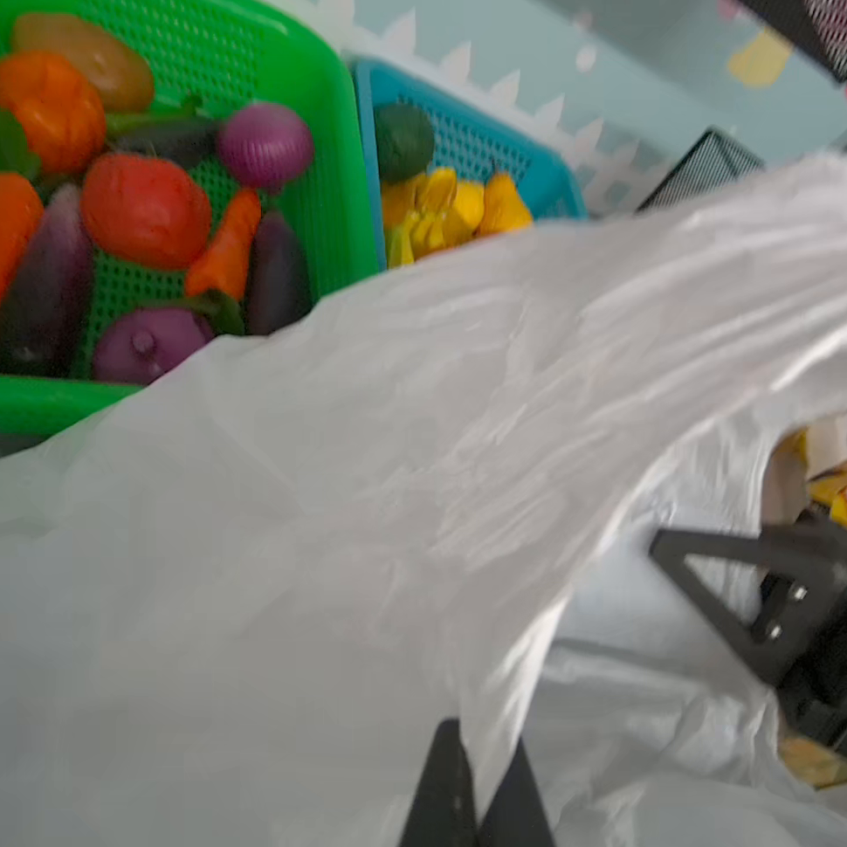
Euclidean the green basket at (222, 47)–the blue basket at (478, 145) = 25 centimeters.
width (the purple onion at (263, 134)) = 7 centimeters.
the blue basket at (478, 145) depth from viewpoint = 62 centimeters.
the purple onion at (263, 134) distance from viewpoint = 45 centimeters.
